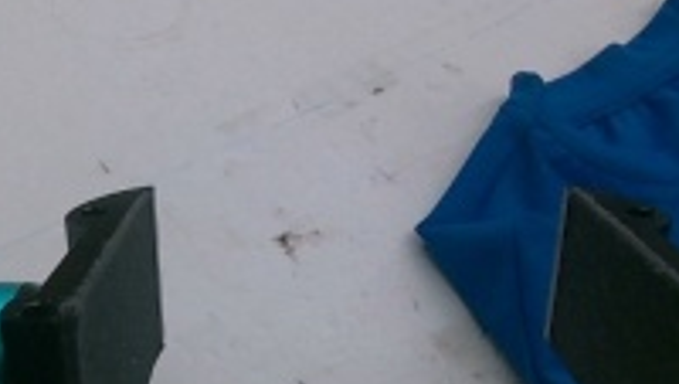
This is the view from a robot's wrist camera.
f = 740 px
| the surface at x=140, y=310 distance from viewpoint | 0.093 m |
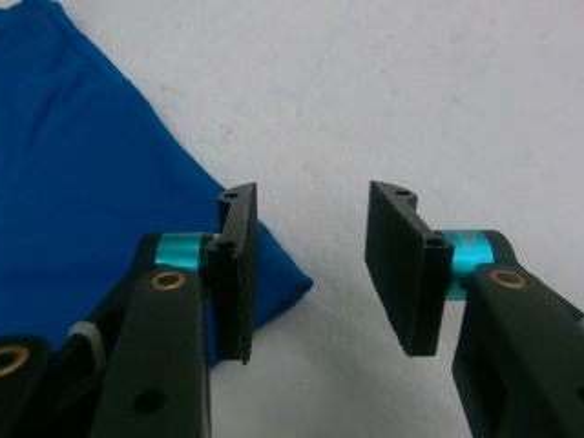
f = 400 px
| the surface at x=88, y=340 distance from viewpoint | 0.063 m |
